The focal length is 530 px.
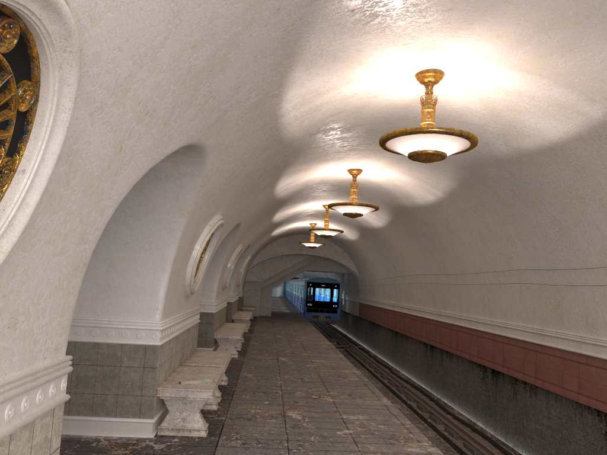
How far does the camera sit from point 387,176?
1051 centimetres

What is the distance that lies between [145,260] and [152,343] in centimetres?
90

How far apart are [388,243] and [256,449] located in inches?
458

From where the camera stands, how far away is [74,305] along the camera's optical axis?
10.1 feet

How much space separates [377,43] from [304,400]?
208 inches

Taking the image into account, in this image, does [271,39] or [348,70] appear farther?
[348,70]

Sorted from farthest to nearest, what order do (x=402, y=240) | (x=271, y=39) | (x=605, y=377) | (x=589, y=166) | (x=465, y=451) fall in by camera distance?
(x=402, y=240) → (x=465, y=451) → (x=605, y=377) → (x=589, y=166) → (x=271, y=39)

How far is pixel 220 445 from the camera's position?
5506 mm

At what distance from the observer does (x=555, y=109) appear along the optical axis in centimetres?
555

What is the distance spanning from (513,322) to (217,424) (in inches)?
227

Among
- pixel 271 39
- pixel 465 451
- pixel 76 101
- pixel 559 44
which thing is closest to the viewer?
pixel 76 101

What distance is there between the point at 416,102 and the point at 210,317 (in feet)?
23.6

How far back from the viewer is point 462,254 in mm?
11210

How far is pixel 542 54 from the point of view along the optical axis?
15.7ft

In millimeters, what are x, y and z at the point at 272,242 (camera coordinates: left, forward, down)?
(1444, 24385, 701)

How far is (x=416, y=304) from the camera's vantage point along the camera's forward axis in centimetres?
1561

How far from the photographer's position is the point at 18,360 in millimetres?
2466

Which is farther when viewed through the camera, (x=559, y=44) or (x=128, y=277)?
(x=128, y=277)

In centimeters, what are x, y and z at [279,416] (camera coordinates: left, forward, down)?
(31, 683, 245)

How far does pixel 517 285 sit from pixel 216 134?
21.9ft

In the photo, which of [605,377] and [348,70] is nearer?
[348,70]

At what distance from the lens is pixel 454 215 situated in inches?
407

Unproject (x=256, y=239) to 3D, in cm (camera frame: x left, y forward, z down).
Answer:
(151, 1710, 40)
